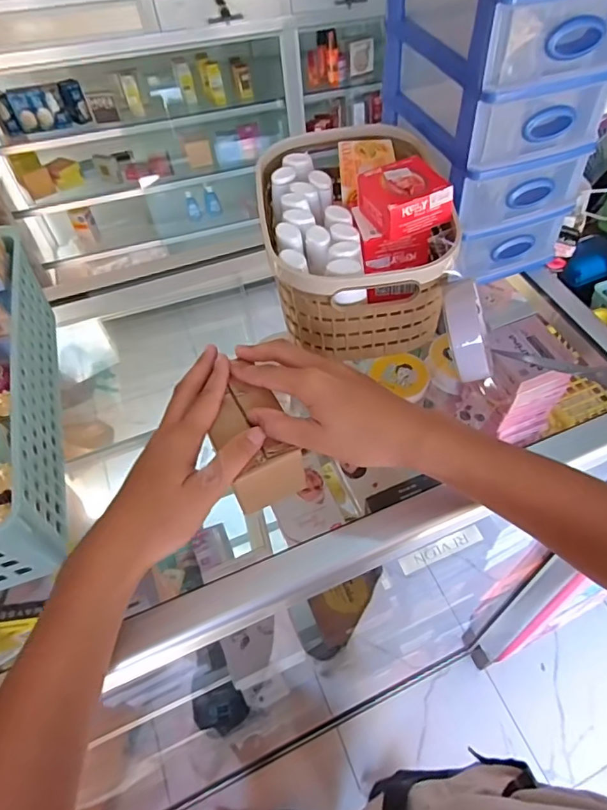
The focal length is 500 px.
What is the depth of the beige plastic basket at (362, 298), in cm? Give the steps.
Endpoints: (361, 125), (359, 360)
True size ~ 21.2 cm
Size in pixels = sqrt((361 - 359)**2 + (360 - 125)**2) = 235 px
Distance = focal length * true size / size in pixels = 500 * 21.2 / 235 = 45.1 cm
